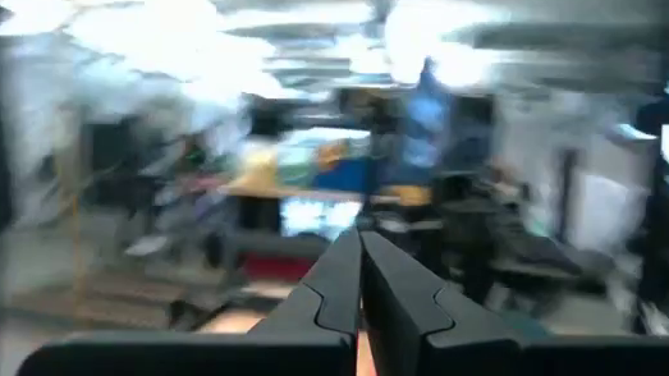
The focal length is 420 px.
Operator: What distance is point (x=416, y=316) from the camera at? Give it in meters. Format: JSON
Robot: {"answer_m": 0.07}
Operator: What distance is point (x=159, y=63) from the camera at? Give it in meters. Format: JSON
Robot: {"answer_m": 3.71}
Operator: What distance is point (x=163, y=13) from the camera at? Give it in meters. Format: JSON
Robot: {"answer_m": 3.65}
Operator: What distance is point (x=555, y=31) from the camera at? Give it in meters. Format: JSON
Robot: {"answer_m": 3.43}
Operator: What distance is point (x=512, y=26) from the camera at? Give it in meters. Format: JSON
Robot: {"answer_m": 3.48}
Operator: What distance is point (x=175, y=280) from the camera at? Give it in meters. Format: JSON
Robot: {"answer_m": 2.95}
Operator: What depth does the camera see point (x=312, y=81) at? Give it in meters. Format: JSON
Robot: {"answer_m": 3.91}
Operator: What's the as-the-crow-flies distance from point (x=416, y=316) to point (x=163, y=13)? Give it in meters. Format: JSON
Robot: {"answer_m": 4.23}
